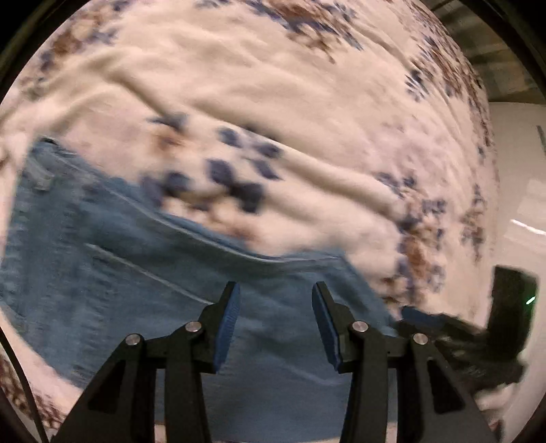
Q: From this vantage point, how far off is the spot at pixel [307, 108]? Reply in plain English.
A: The spot at pixel [307, 108] appears at a camera distance of 16.9 cm.
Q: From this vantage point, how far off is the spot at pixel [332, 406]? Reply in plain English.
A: The spot at pixel [332, 406] appears at a camera distance of 17.6 cm.
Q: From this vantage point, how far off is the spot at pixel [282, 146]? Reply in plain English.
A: The spot at pixel [282, 146] appears at a camera distance of 16.3 cm.
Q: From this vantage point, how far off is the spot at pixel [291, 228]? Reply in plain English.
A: The spot at pixel [291, 228] appears at a camera distance of 17.3 cm.
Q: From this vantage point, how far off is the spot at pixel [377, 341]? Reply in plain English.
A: The spot at pixel [377, 341] appears at a camera distance of 6.3 cm.
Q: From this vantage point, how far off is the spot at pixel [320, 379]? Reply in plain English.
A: The spot at pixel [320, 379] appears at a camera distance of 17.8 cm.
